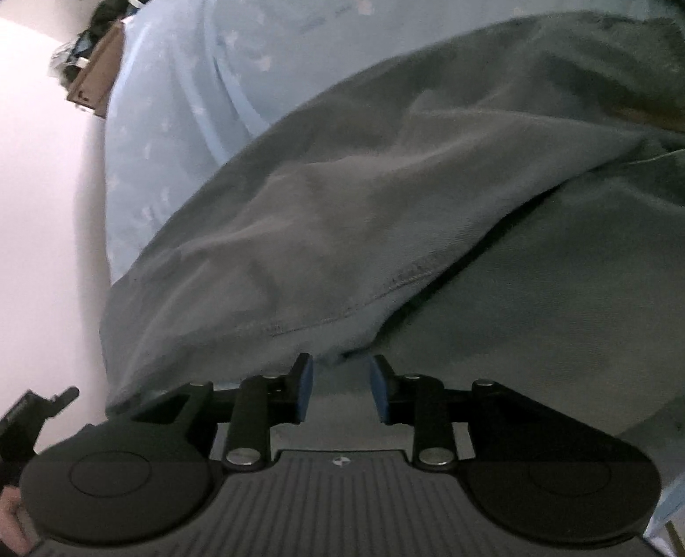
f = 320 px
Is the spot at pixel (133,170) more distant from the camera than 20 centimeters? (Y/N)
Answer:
Y
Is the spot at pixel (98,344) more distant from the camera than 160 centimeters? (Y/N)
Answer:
N
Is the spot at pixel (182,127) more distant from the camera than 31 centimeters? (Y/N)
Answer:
Y
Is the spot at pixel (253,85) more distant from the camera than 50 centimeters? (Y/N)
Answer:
N
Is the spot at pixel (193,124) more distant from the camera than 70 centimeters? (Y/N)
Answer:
N
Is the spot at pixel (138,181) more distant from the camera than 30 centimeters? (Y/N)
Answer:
Y
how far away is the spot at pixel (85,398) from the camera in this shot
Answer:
Seen from the camera, the spot at pixel (85,398) lies at a depth of 65.8 centimeters.
